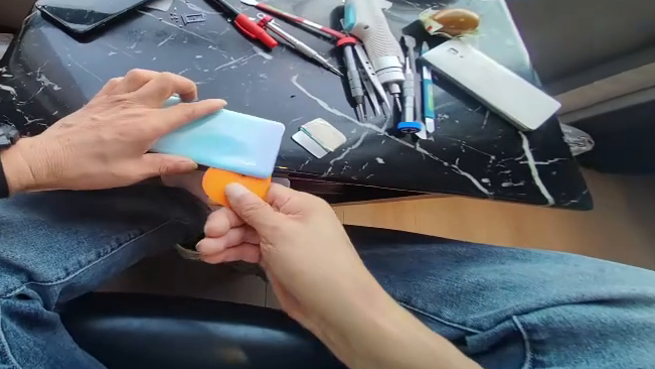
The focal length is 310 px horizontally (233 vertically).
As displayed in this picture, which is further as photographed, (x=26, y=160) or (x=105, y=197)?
(x=105, y=197)

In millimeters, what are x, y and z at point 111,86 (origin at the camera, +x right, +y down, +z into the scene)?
(-159, -95, 196)

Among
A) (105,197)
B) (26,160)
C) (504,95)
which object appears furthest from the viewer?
(504,95)

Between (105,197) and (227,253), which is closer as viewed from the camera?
(227,253)

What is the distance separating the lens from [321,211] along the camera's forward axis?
252mm

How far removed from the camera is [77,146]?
166mm

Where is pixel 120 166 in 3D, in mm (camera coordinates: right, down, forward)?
(-132, -9, 185)

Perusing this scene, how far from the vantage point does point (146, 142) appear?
19.7cm

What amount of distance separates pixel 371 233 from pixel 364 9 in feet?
1.09

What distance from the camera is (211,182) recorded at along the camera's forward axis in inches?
9.88

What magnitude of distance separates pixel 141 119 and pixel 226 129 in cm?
8.4

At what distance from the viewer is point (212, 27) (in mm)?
286

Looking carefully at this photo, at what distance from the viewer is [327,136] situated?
0.31 metres

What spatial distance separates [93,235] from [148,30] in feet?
0.92

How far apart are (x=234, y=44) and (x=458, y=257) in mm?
357

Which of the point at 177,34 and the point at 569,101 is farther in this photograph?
the point at 569,101

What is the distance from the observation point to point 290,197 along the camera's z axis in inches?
10.09

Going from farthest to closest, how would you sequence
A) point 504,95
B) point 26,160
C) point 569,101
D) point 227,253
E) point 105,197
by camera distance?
point 569,101
point 504,95
point 105,197
point 227,253
point 26,160

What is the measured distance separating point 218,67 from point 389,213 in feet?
2.91

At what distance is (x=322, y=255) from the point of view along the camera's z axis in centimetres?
21.6

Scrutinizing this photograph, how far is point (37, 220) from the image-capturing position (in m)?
0.21

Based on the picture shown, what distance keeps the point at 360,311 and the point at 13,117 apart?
30.6cm

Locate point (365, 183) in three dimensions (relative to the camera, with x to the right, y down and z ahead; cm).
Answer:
(3.0, -0.3, 32.6)
